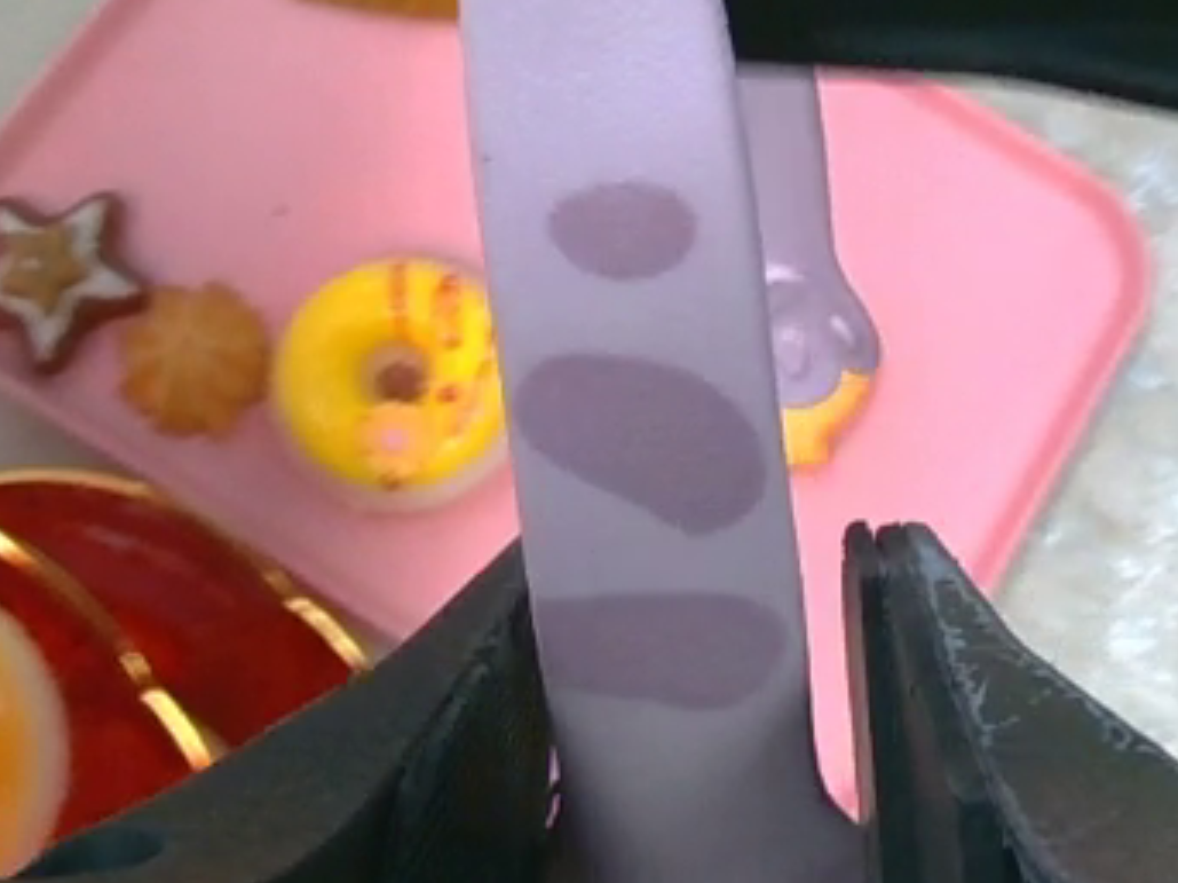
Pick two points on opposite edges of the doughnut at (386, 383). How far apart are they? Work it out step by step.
Actual span ≈ 6.5 cm
Edges: (372, 264), (399, 506)
Span in the image = √((399 - 372)² + (506 - 264)²) = 244 px
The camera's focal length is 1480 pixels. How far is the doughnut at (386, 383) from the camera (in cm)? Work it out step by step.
Depth = focal length · actual span / span in the image = 1480 · 6.5 / 244 = 39.4 cm
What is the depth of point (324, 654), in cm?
37.2
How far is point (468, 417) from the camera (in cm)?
39.0
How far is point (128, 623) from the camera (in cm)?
38.5
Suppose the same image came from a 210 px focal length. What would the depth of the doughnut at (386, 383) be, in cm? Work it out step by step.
Depth = focal length · actual span / span in the image = 210 · 6.5 / 244 = 5.6 cm
